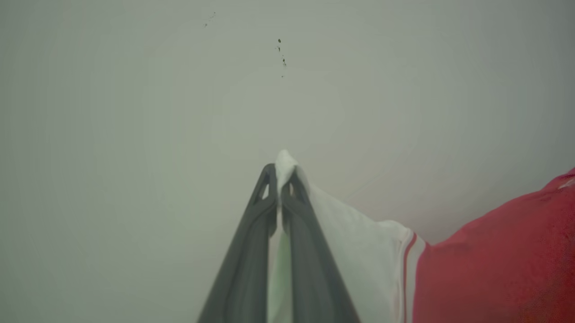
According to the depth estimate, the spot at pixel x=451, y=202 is 12.4 inches from the camera.
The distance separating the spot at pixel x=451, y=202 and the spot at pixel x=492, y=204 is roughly 2.9 inches.
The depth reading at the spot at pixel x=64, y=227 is 10.1 inches.
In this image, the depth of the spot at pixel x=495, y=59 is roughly 15.3 inches.
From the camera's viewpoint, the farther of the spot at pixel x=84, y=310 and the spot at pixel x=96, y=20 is the spot at pixel x=96, y=20.
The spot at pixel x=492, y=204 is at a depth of 12.7 inches.
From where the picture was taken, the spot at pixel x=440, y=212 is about 12.2 inches away.
